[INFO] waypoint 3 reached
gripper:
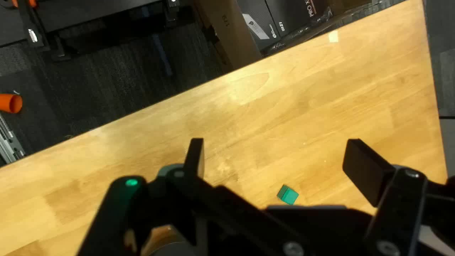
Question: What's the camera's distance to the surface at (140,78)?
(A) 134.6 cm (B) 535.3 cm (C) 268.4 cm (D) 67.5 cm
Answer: A

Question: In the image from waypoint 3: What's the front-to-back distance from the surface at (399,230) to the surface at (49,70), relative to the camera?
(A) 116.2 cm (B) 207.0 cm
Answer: A

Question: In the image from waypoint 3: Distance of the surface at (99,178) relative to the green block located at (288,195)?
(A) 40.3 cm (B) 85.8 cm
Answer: A

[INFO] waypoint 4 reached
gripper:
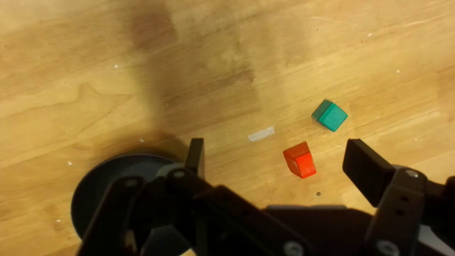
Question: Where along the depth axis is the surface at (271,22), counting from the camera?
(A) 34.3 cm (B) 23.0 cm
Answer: A

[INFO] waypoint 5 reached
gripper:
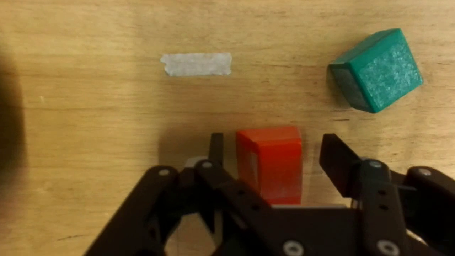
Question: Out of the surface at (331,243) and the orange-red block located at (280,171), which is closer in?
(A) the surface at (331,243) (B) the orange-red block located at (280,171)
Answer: A

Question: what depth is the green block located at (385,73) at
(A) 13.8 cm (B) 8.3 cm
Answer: A

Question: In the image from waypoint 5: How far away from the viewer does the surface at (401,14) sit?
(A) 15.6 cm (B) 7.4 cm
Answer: A

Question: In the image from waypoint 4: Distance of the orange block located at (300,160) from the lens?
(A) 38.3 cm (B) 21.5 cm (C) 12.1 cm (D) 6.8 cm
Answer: A

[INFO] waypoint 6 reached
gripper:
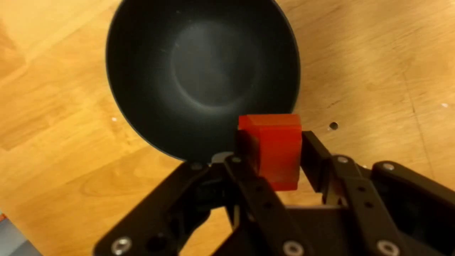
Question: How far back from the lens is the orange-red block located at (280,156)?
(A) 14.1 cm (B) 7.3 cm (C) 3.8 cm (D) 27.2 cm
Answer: A

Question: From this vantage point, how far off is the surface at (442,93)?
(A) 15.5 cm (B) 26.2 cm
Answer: B

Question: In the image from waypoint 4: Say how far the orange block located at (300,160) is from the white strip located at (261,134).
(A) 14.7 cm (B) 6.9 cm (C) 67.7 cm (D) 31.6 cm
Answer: B

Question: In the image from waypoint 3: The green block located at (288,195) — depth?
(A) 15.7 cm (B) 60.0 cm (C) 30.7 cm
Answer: B

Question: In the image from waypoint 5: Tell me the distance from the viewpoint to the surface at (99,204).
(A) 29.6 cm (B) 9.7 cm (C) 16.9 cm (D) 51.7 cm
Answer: C

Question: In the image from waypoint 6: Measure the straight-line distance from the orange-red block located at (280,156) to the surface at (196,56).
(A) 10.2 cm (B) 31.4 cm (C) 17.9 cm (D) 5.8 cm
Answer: C

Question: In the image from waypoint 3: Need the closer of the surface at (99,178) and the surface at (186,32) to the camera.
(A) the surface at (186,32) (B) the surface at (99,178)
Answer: B

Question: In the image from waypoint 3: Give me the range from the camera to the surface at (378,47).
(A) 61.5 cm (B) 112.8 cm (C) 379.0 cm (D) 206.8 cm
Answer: A

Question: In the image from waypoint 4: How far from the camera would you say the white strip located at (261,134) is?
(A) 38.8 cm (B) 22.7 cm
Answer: A

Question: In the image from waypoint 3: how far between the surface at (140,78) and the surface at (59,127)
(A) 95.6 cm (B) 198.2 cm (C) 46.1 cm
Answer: C

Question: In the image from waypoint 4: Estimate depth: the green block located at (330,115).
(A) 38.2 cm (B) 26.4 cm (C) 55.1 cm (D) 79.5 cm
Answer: A

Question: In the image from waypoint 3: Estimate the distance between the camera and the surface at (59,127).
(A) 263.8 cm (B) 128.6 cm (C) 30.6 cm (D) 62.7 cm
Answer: B

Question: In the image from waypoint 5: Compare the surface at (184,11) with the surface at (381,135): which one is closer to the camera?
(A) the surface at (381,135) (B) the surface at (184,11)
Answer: B

